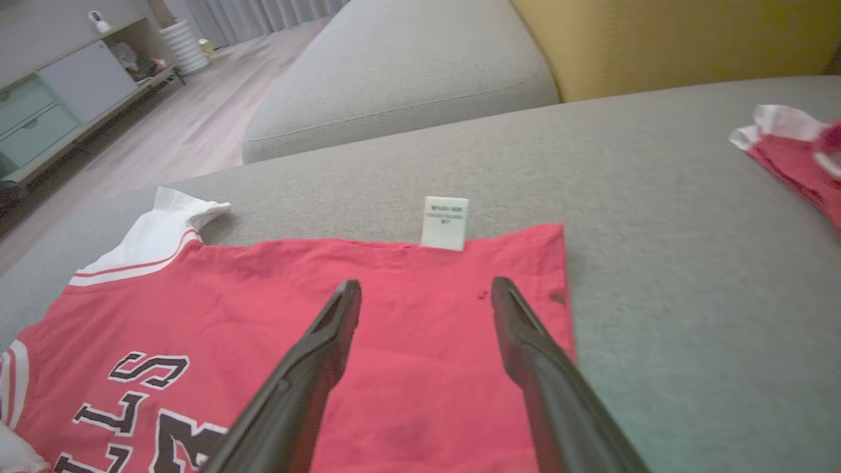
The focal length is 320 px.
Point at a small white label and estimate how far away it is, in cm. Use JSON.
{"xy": [446, 224], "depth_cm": 20.9}
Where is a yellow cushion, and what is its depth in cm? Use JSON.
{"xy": [657, 39], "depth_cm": 36.4}
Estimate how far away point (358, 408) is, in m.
0.160
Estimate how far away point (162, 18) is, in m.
2.576
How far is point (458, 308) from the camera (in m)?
0.180
